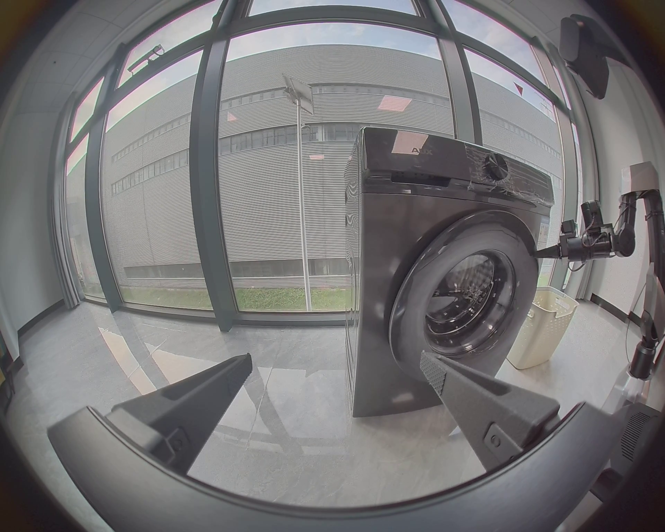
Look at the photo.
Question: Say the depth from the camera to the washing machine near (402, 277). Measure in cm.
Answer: 34.3

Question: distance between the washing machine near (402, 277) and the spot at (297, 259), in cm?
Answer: 74.7

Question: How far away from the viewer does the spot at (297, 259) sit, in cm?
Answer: 100.8

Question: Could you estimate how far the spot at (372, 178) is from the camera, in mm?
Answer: 284

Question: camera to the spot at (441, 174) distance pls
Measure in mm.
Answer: 270

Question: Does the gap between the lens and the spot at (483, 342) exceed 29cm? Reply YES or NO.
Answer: YES

